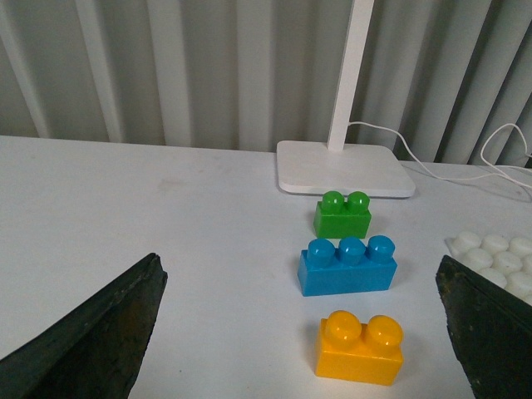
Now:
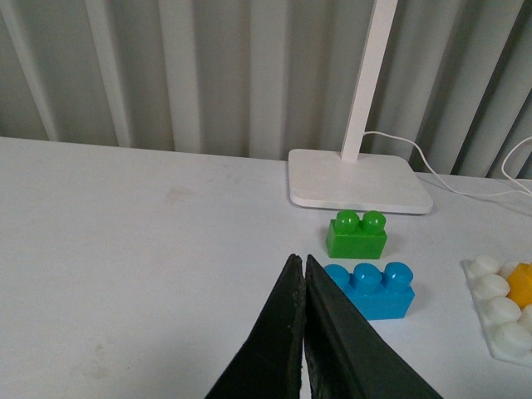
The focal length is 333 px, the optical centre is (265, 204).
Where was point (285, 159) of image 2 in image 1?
[274, 150]
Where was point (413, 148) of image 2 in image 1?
[397, 137]
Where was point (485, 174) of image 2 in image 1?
[466, 162]
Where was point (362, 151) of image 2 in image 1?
[347, 142]
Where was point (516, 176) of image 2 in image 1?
[495, 163]
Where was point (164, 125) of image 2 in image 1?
[154, 120]
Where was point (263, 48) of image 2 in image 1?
[250, 43]
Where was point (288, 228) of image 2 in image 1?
[277, 212]
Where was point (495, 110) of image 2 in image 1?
[473, 99]
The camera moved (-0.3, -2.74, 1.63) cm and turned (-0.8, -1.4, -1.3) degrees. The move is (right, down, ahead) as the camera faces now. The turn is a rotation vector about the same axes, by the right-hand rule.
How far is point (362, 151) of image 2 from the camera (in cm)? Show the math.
In image 1: (347, 142)
Lens distortion: small
Corrected for the turn = (347, 142) rotated by (0.8, 1.4, 1.3) degrees = (357, 139)
Parallax in y = 139 - 151 = -12 px
Pixels from centre = 139 - 204 = -65 px
Depth = (focal length · move down - pixels from centre · move ahead) / parallax = (333 · (-2.74) - (-65) · 1.63) / (-12) = (-912.42 - (-105.95)) / (-12) = -806.47 / (-12) = 67.2 cm
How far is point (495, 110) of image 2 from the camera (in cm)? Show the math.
In image 1: (473, 99)
Lens distortion: small
Corrected for the turn = (473, 99) rotated by (0.8, 1.4, 1.3) degrees = (488, 97)
Parallax in y = 97 - 110 = -13 px
Pixels from centre = 97 - 204 = -107 px
Depth = (focal length · move down - pixels from centre · move ahead) / parallax = (333 · (-2.74) - (-107) · 1.63) / (-13) = (-912.42 - (-174.41)) / (-13) = -738.01 / (-13) = 56.8 cm
